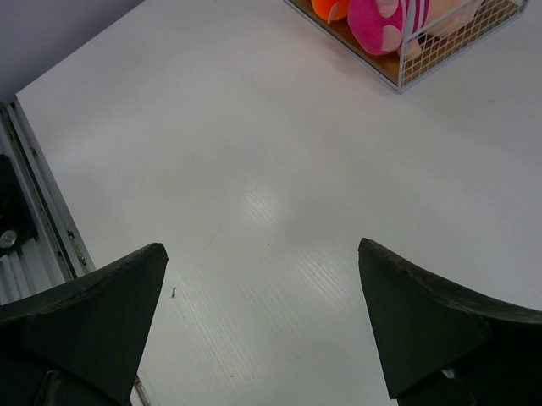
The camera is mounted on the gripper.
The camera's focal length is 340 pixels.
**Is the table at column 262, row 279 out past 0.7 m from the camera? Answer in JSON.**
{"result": false}

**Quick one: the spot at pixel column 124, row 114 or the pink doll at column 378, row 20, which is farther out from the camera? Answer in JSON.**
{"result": "spot at pixel column 124, row 114"}

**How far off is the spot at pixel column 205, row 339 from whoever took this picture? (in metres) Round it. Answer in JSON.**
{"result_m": 0.36}

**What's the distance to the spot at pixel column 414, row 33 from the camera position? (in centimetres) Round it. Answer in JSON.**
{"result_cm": 37}

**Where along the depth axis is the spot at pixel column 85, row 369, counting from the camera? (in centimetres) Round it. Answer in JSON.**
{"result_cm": 9}

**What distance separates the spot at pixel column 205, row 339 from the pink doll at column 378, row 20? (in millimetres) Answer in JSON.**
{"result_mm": 400}

